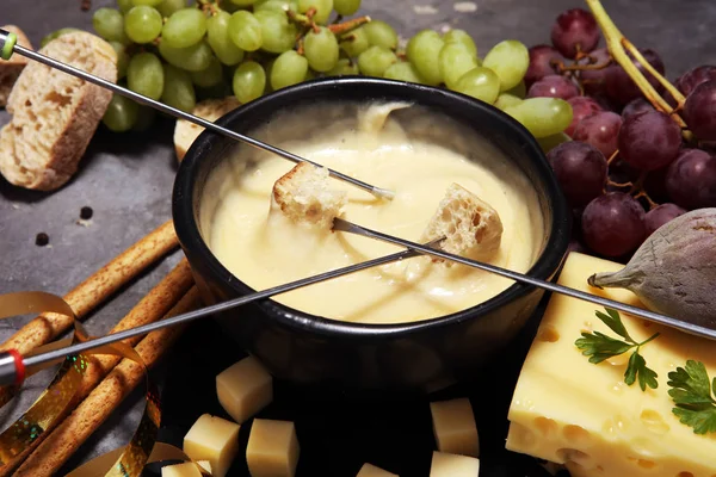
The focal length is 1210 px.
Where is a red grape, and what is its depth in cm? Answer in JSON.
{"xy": [613, 224], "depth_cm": 46.5}
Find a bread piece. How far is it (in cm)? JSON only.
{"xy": [464, 225], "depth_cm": 41.2}
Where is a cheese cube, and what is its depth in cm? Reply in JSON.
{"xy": [245, 389], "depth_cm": 42.1}
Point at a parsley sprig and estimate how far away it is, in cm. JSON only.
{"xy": [618, 347], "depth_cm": 39.8}
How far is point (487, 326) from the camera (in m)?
0.39
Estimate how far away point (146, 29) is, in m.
0.52
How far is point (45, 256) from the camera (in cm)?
50.3
